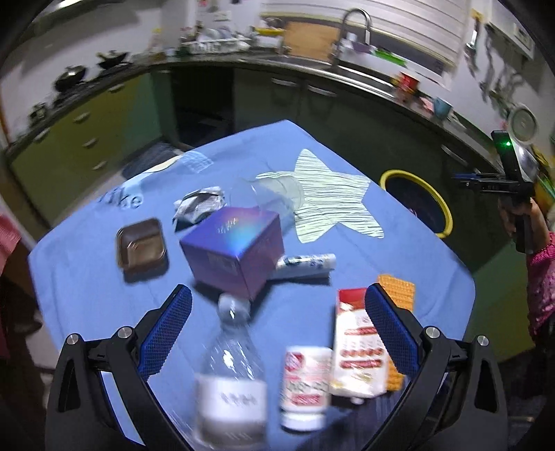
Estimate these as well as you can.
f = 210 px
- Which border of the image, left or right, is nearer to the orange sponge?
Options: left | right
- right
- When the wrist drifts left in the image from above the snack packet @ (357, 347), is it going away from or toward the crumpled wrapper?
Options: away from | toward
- toward
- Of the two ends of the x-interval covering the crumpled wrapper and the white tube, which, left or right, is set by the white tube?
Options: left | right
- right
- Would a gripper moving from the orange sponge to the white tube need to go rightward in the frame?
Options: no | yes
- no
